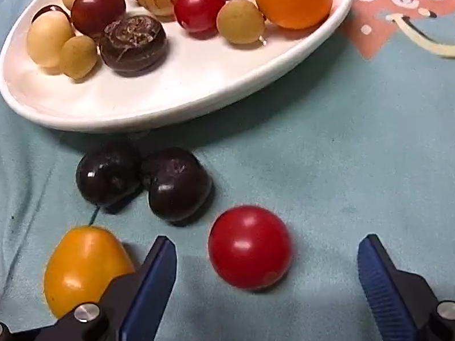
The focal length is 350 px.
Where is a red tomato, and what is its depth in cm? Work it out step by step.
Position in the image: (250, 247)
Endpoints: (208, 247), (291, 247)
Span in pixels = 291 - 208 = 83 px
Actual span ≈ 2.9 cm
Depth = focal length * actual span / span in pixels = 350 * 2.9 / 83 = 12.2 cm
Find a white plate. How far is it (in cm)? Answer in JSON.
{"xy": [202, 77], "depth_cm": 18.9}
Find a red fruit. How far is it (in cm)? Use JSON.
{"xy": [199, 4], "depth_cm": 19.4}
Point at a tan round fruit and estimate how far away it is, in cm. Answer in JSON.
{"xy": [46, 35], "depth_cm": 18.8}
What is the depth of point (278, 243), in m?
0.12
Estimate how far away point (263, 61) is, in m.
0.19
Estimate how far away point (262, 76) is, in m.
0.15
